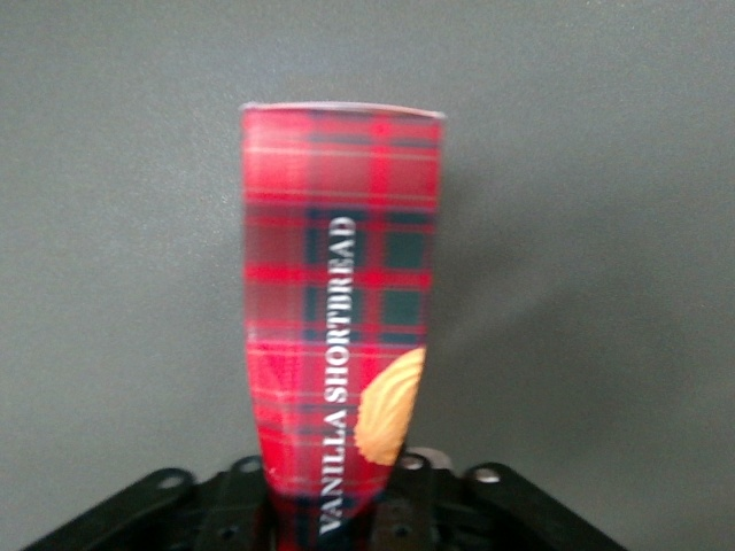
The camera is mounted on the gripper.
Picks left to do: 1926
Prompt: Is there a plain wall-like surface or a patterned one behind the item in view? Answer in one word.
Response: Plain

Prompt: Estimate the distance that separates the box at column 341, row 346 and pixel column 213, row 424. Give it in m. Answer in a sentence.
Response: A straight line from the box at column 341, row 346 to pixel column 213, row 424 would be 0.143 meters long.

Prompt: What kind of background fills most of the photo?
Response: A plain grey surface

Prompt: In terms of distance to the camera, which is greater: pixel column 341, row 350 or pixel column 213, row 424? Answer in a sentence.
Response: Comparing pixel column 341, row 350 with pixel column 213, row 424, the object at greater depth is pixel column 213, row 424.

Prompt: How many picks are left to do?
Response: There are 1926 picks left to do.

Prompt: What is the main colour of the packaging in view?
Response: Mostly red

